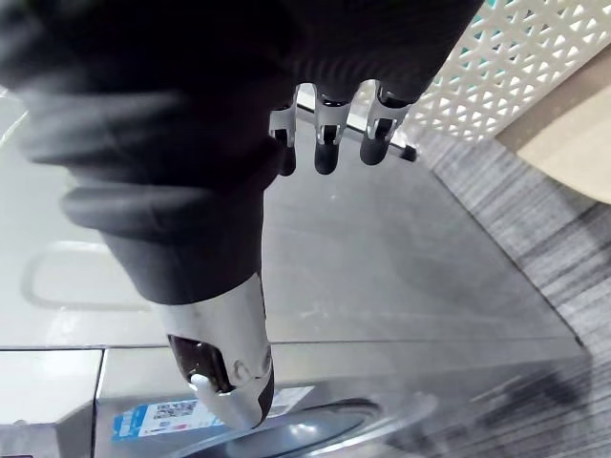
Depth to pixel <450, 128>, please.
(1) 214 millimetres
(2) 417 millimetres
1
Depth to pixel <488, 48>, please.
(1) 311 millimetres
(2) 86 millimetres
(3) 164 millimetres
3
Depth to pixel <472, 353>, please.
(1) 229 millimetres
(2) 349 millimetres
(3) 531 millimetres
2
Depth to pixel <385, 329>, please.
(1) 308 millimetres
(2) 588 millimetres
1
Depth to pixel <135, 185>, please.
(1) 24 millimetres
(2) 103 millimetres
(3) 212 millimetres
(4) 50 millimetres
4
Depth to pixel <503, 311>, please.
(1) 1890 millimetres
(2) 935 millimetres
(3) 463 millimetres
3
